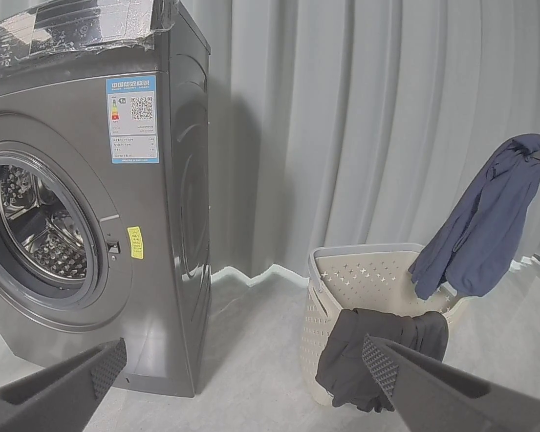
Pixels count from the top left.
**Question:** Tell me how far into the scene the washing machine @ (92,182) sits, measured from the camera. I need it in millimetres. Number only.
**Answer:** 305

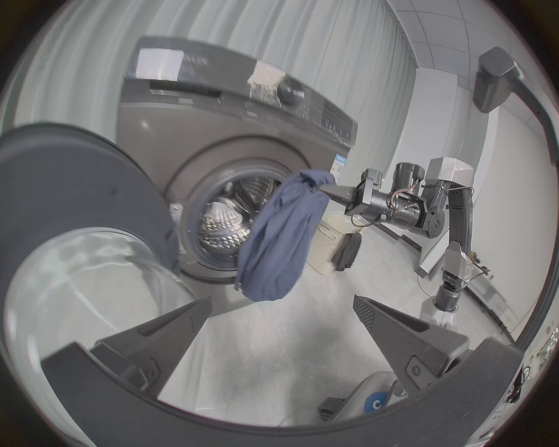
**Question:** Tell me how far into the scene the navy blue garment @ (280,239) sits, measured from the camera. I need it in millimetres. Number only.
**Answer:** 276

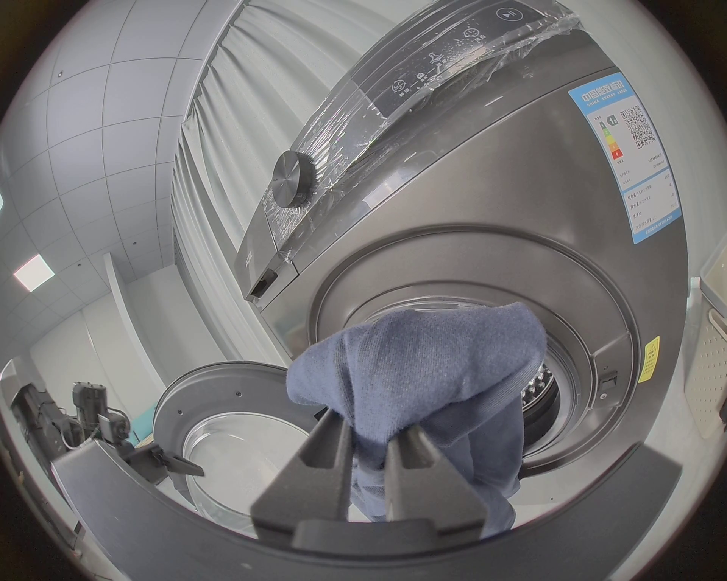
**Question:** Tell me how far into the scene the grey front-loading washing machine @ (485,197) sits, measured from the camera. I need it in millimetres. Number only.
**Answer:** 113

